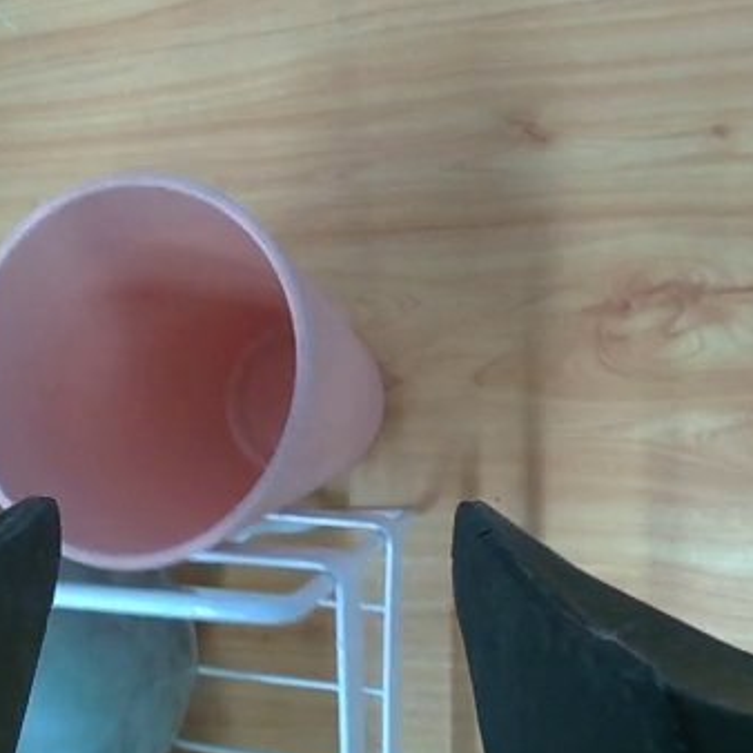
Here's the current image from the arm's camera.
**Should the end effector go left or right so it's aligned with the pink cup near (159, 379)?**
left

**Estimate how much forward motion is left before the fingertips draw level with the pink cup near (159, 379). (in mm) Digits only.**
100

